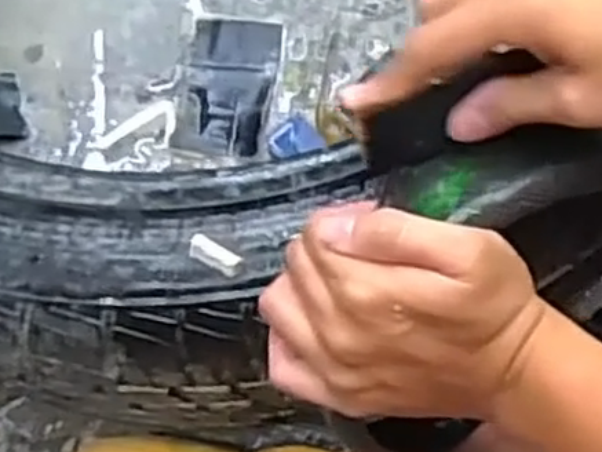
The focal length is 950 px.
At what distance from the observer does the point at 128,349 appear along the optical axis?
1.437ft

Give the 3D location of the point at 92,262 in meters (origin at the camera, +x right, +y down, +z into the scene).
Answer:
(-0.090, 0.016, 0.429)

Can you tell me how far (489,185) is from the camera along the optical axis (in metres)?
0.38

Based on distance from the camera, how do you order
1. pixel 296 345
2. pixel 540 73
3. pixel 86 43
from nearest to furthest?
pixel 540 73
pixel 296 345
pixel 86 43

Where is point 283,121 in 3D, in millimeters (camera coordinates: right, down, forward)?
(-13, -78, 720)

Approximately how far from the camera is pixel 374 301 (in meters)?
0.35

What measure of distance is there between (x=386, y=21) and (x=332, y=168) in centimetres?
33.2

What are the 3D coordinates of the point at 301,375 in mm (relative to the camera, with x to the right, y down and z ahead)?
(0, 62, 396)

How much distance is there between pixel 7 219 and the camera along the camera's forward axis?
0.44m

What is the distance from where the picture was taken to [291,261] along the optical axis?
1.291 ft

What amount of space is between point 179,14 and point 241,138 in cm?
12.5

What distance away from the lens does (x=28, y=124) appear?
752 millimetres

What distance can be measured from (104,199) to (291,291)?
113mm

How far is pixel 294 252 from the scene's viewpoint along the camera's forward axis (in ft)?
1.28

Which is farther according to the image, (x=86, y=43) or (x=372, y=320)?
(x=86, y=43)

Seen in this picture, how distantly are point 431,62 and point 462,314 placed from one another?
0.310 ft

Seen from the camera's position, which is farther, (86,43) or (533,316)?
(86,43)

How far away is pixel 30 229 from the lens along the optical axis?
438 mm

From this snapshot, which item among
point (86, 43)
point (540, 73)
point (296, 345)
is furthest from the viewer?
point (86, 43)

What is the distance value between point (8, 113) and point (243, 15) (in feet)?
0.64

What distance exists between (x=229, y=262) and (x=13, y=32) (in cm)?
45.1

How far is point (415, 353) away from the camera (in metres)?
0.36
